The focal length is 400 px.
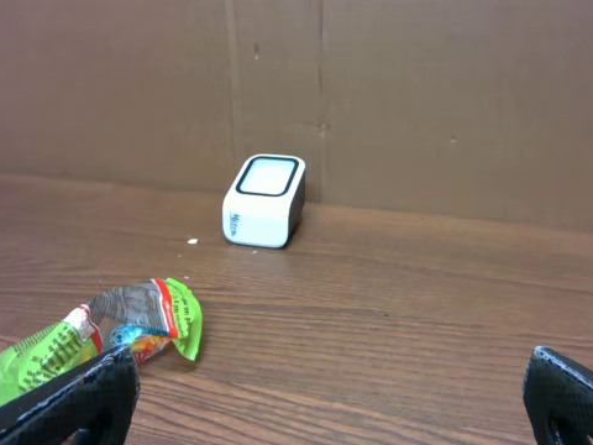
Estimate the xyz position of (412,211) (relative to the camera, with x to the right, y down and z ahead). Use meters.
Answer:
(0.185, -0.017, 0.626)

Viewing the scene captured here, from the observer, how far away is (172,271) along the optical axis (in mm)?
485

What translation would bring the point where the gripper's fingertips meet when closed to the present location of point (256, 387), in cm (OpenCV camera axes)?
(-3.9, 9.7, 22.9)

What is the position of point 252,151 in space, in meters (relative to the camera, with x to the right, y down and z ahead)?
(-0.070, -0.117, 0.667)

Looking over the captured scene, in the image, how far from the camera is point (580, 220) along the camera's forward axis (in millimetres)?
552

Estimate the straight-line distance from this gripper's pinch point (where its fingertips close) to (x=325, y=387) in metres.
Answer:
0.246

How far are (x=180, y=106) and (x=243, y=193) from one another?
0.791 ft

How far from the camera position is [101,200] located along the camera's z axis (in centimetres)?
69.5

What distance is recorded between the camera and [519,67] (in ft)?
1.646

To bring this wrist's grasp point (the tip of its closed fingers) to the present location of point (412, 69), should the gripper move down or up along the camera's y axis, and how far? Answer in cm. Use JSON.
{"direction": "up", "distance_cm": 24.6}

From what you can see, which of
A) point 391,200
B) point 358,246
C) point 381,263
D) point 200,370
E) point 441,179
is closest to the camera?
point 200,370

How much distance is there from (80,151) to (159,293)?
1.736ft

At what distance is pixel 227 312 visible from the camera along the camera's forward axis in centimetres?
41.3

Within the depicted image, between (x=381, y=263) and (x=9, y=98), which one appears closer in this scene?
(x=381, y=263)

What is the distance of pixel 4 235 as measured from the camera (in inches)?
22.92

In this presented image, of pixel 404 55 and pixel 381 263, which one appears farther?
pixel 404 55

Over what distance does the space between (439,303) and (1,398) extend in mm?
373

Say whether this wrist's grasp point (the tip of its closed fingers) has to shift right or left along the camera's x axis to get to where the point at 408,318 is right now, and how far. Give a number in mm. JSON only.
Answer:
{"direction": "right", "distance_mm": 105}

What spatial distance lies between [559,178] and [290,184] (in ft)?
1.250

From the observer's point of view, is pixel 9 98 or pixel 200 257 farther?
pixel 9 98

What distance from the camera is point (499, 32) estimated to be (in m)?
0.493

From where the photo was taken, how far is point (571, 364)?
7.7cm

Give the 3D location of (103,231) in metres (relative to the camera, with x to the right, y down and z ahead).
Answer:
(-0.271, 0.013, 0.587)

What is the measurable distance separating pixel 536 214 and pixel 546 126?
0.130 meters

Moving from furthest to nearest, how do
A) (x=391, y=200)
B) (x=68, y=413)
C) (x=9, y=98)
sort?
(x=9, y=98) → (x=391, y=200) → (x=68, y=413)

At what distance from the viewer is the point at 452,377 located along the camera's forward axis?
0.322 m

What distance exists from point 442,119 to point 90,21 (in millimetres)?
573
